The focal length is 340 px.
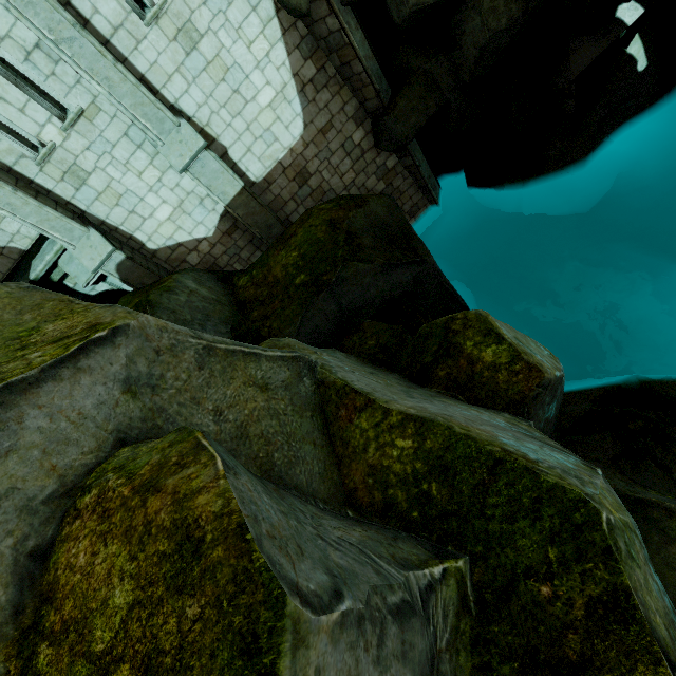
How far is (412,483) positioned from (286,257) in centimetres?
646

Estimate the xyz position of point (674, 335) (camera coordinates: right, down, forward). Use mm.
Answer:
(8281, -65, 8320)

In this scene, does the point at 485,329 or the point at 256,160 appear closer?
the point at 485,329

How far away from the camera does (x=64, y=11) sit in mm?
5414

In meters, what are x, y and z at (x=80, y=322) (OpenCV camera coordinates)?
(-2.19, -0.13, 2.88)

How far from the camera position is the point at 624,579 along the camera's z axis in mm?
1890

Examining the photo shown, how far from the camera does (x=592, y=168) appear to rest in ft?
32.2

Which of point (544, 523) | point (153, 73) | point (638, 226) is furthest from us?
point (638, 226)

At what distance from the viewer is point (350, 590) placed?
64.9 inches

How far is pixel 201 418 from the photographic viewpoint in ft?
9.22

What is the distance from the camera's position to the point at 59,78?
6246 mm

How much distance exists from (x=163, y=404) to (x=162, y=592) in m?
1.50

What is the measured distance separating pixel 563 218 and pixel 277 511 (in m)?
13.8

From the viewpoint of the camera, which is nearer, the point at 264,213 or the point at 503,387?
the point at 503,387

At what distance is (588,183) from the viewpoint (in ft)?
32.8

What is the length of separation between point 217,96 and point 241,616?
921cm

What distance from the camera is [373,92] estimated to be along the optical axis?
8484mm

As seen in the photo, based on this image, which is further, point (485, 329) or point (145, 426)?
point (485, 329)

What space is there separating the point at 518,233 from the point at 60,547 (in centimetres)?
1412

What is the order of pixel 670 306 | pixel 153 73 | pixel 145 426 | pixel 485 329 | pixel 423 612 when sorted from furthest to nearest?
pixel 670 306 > pixel 153 73 > pixel 485 329 > pixel 145 426 > pixel 423 612

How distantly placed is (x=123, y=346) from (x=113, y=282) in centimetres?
769

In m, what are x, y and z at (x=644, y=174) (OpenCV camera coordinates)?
(9.20, -4.89, 10.13)

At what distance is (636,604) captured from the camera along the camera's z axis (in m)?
1.83
